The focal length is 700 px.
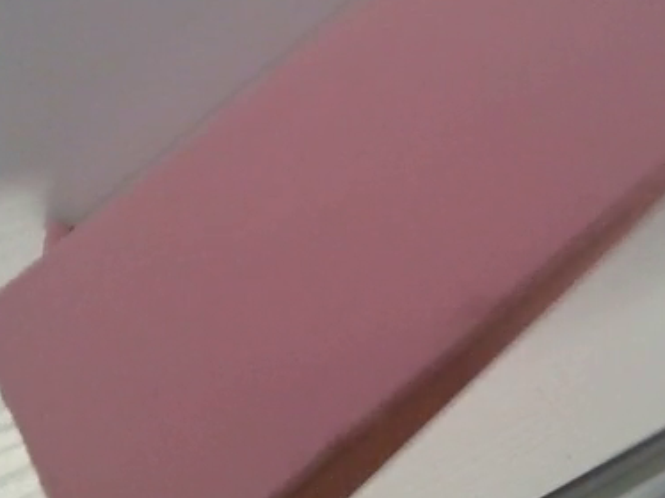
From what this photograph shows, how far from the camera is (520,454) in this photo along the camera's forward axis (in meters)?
0.23

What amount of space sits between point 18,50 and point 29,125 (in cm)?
1.5

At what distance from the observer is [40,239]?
0.17 m

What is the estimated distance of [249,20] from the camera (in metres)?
0.17

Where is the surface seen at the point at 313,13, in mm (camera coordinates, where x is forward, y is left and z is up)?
(178, 4, 58)

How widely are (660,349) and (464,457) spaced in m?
0.09

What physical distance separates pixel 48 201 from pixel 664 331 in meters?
0.20

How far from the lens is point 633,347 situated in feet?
0.79

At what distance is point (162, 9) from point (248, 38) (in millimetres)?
20

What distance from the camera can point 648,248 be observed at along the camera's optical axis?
0.23 meters

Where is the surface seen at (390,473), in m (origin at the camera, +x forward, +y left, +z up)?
(0.215, -0.018, -0.071)

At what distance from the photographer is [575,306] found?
8.88 inches

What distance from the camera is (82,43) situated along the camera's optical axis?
163 millimetres

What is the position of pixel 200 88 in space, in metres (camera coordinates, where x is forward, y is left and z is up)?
(0.172, 0.031, 0.038)

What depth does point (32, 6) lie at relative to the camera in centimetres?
15.8

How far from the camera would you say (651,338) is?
0.24 metres

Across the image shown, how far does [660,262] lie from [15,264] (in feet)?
0.65
